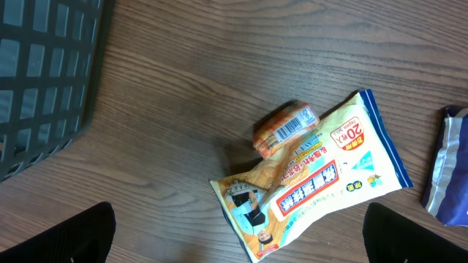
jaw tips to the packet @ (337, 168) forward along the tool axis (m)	0.165
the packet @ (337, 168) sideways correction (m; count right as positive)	0.123
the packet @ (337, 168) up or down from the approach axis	down
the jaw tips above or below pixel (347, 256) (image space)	above
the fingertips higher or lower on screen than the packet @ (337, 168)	lower
